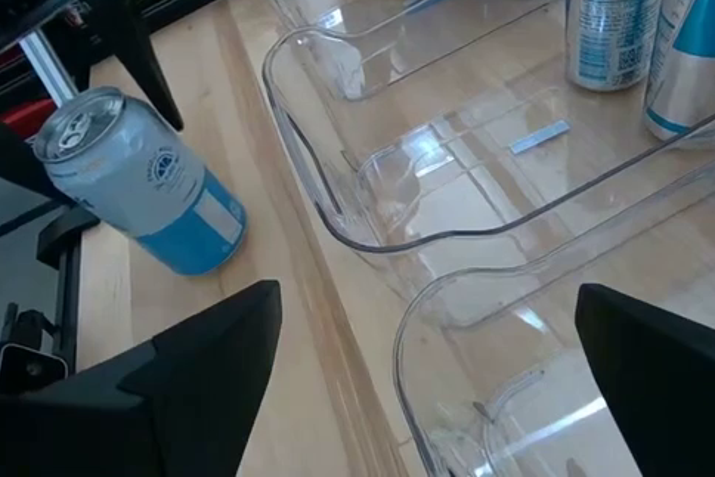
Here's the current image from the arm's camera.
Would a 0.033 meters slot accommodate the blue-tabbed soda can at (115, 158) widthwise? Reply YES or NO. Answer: NO
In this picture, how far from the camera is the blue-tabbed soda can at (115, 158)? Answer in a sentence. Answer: The camera is 0.254 meters from the blue-tabbed soda can at (115, 158).
